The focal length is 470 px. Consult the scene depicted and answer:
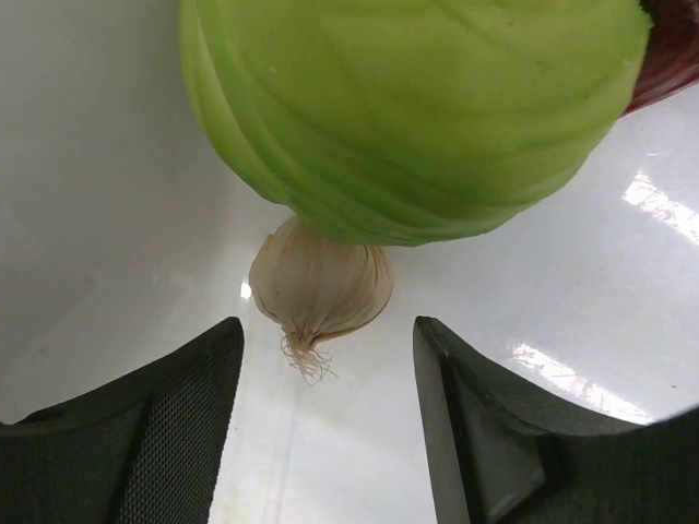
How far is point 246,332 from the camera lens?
0.640 ft

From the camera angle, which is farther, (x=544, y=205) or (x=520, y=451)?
(x=544, y=205)

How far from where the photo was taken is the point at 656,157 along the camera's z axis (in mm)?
146

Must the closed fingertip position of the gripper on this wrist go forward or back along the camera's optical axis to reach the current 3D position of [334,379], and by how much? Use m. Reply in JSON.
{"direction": "forward", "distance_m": 0.047}

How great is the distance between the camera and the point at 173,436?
0.293ft

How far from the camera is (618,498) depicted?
4.5 cm

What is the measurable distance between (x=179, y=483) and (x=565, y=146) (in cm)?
9.7

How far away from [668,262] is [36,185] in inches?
9.25

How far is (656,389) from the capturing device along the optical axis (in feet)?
0.547

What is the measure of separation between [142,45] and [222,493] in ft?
0.661

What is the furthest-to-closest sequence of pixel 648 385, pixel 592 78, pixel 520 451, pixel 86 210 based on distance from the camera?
pixel 86 210 > pixel 648 385 > pixel 592 78 > pixel 520 451

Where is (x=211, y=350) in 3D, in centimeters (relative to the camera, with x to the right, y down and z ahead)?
(-3.3, 2.1, 11.4)

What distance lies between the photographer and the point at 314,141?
0.276ft

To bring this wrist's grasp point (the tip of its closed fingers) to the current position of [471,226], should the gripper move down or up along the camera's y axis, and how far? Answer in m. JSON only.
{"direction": "up", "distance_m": 0.027}

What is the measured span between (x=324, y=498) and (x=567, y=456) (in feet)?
0.638

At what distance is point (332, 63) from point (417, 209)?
0.031m

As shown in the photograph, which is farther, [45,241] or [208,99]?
[45,241]

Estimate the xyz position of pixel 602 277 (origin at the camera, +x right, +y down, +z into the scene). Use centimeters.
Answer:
(8.6, 0.5, 16.0)

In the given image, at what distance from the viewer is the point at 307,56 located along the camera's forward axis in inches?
3.00

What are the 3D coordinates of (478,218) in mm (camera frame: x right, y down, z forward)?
(25, -8, 92)

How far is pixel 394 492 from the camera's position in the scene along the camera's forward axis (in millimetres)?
207

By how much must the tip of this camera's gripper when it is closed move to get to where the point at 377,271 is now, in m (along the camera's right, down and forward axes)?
(0.016, -0.017, 0.002)

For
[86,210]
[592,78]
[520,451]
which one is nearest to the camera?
[520,451]

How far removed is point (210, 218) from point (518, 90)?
0.134 meters

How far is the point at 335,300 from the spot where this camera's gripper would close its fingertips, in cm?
1.0

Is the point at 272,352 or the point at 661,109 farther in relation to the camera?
the point at 272,352

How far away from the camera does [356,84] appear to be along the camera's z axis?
76 millimetres
